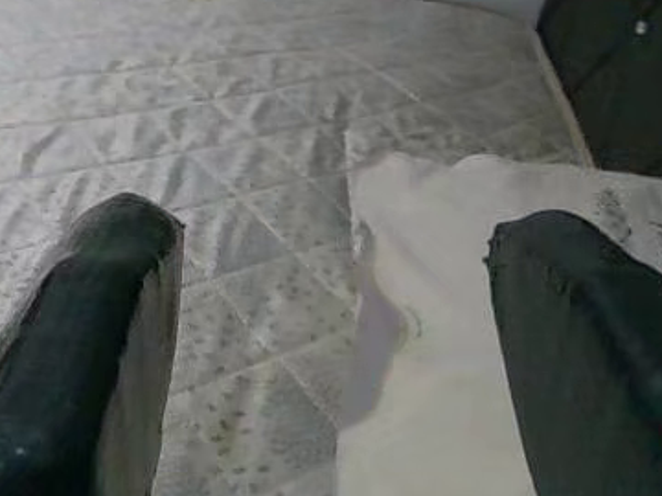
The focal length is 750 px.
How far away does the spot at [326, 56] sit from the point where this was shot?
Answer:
The camera is 41.9 in from the spot at [326, 56].
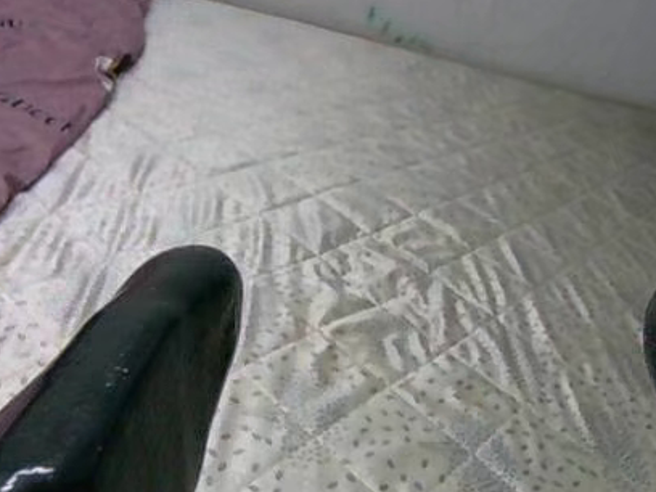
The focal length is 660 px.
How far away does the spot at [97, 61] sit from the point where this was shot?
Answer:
The camera is 37.6 in from the spot at [97, 61].
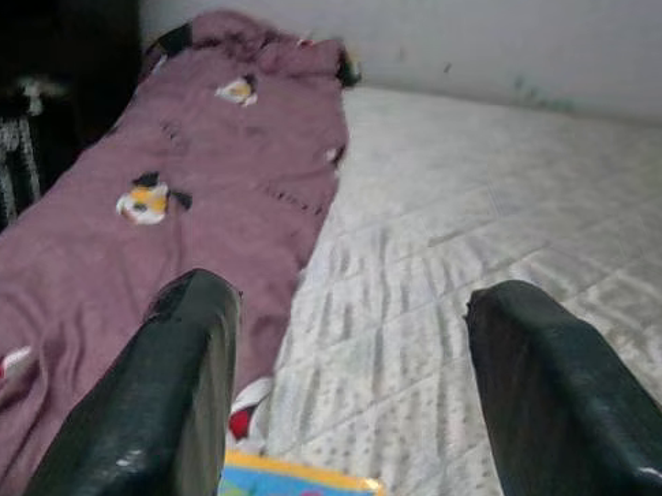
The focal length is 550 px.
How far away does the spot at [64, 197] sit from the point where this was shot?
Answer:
The camera is 32.0 in from the spot at [64, 197].
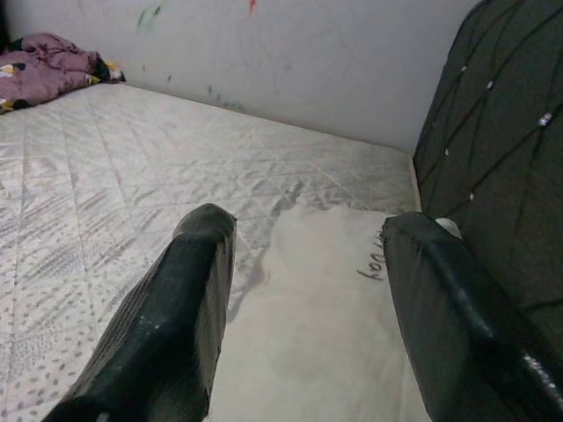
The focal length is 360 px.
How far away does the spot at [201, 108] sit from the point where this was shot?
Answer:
The camera is 54.4 in from the spot at [201, 108].
